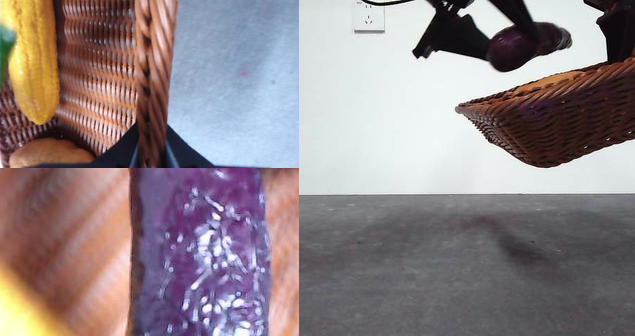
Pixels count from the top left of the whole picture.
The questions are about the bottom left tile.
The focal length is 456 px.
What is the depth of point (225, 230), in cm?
9.8
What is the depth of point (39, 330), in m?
0.186
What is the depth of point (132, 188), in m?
0.105
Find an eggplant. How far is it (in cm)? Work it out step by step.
Position in the image: (198, 298)
Opposite edges: (131, 306), (268, 310)
Size in the image = √((268 - 131)² + (310 - 306)²) = 137 px
Physical size ≈ 3.0 cm
Distance from the camera = focal length × physical size / size in the image = 456 × 3.0 / 137 = 10.0 cm
